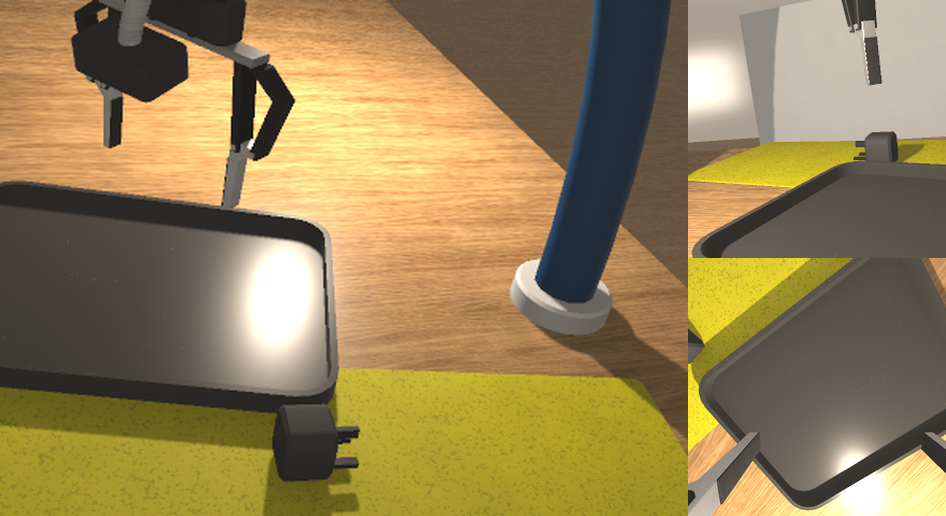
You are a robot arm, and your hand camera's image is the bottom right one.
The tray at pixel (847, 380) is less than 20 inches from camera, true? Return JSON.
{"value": true}
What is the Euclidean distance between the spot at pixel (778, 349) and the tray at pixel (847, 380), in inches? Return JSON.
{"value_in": 3.9}
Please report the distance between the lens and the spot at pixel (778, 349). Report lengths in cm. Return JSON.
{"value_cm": 20.5}
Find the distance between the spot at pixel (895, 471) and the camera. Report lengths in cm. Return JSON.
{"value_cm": 23.7}
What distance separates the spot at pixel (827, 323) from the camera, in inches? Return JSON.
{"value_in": 7.7}
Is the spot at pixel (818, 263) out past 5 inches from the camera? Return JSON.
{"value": true}
